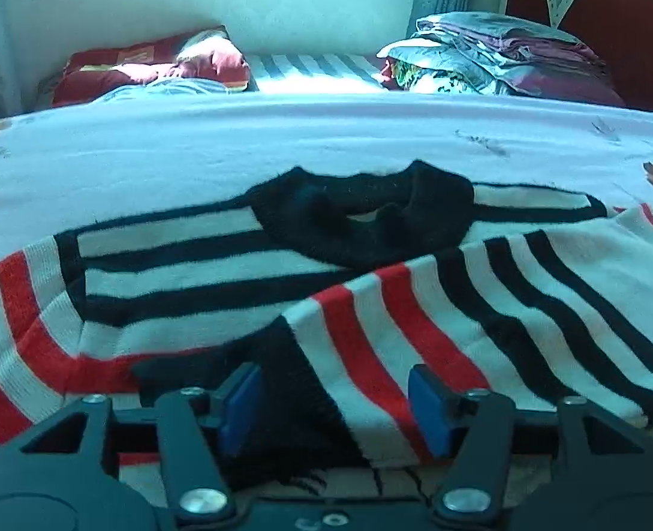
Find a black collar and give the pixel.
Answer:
(364, 215)

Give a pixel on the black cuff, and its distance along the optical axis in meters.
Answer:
(286, 400), 0.177 meters

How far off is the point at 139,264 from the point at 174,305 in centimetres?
4.1

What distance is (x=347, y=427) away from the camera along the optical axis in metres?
0.168

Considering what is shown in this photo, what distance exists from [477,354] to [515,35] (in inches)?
44.35

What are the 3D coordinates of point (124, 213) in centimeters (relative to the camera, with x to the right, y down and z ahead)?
(-13.9, -3.5, 28.4)

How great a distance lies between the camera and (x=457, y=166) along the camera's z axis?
14.59 inches

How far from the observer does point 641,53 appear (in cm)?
109.5

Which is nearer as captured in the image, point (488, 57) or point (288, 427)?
point (288, 427)

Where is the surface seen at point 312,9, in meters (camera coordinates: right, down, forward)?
(-0.065, -1.065, 1.645)

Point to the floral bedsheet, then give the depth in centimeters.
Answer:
(226, 141), 37.4 centimeters

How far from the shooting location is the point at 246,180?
1.068ft

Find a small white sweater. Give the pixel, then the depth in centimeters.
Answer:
(204,280), 23.7 centimeters

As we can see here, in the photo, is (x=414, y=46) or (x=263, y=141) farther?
(x=414, y=46)

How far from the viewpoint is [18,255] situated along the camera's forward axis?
0.752 feet

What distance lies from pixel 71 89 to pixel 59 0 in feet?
2.030

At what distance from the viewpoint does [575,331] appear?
0.218 m

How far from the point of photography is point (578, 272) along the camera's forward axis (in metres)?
0.262

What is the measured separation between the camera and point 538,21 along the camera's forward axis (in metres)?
1.547

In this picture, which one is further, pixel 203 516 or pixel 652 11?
pixel 652 11

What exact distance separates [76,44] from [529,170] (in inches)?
69.82
